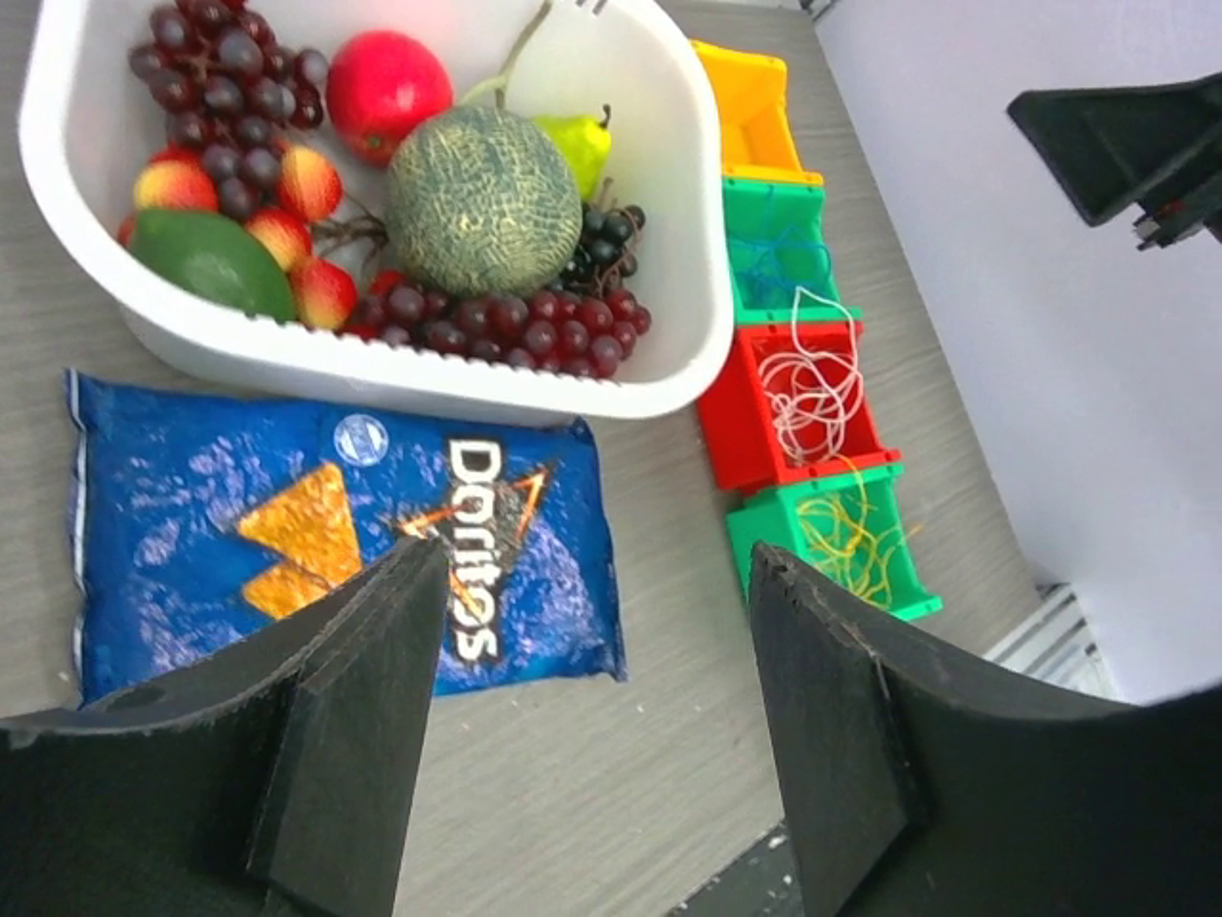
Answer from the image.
Depth-wise, which is further back, the yellow bin at pixel x=749, y=81 or the melon at pixel x=485, y=199?
yellow bin
Please work out how wide the melon at pixel x=485, y=199 is. (Unit: centimeters) No need to be exact.
11
closer to camera: the fruit basket at pixel x=90, y=125 or the chip bag at pixel x=222, y=511?
fruit basket
